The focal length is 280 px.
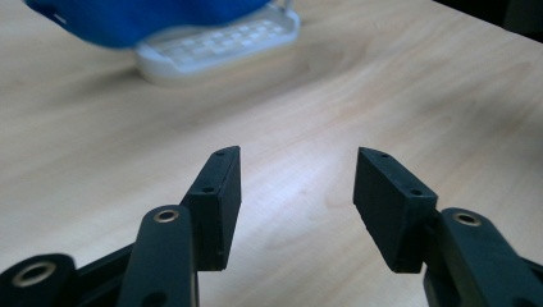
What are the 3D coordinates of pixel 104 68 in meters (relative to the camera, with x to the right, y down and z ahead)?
(-0.146, -0.075, 0.241)

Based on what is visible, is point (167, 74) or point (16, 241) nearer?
point (16, 241)

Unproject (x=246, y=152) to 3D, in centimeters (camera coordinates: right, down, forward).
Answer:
(-1.8, -0.1, 19.3)

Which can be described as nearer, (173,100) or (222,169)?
(222,169)

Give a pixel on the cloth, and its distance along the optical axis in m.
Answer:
(146,19), 0.201 m

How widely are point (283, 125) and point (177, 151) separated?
80mm

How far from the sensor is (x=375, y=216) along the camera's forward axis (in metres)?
0.087

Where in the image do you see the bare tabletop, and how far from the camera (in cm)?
(415, 96), 26.1 cm

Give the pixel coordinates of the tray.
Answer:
(224, 47)

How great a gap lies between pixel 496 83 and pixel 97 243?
14.97 inches

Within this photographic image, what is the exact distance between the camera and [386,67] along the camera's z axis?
0.956 ft

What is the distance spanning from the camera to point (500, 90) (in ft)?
0.937

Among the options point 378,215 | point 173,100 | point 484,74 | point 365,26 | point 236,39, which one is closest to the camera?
point 378,215

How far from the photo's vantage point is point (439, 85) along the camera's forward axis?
0.279 meters

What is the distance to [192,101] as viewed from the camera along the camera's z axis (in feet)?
0.730

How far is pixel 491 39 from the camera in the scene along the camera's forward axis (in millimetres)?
371

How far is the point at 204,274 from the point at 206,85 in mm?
158

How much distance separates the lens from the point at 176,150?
188 millimetres

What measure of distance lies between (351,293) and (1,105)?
0.866 ft

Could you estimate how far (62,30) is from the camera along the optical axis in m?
0.276
